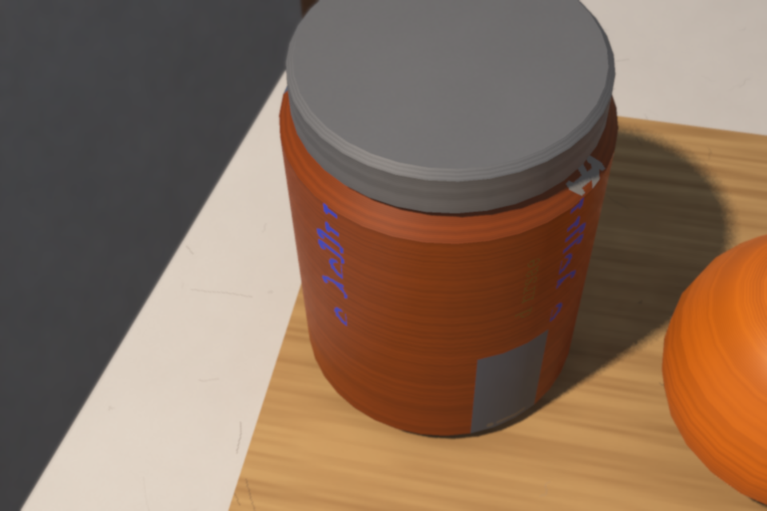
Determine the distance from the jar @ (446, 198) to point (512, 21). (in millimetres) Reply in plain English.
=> Just about 55 millimeters.
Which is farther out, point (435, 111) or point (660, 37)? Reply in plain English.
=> Point (660, 37) is the more distant one.
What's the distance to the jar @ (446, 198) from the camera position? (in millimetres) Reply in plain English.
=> 233 millimeters or so.
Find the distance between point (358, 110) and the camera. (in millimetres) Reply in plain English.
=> The camera is 239 millimeters from point (358, 110).
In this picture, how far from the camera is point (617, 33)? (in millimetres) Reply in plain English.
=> The depth is 436 millimeters.
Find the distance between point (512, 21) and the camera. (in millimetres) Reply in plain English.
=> 257 millimeters, roughly.
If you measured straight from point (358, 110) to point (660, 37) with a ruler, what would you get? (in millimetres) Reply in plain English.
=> They're about 238 millimeters apart.
